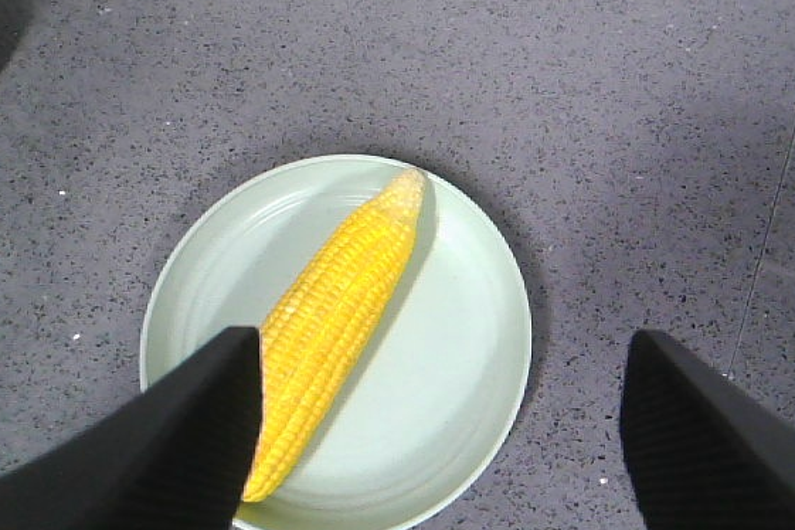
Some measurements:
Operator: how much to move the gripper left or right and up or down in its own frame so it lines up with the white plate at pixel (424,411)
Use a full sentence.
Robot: The sideways and vertical offset from the gripper's axis to the white plate at pixel (424,411) is 0.8 cm left and 14.7 cm down.
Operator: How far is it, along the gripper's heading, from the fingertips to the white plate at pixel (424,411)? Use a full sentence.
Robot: The approach depth from the fingertips to the white plate at pixel (424,411) is about 18.4 cm.
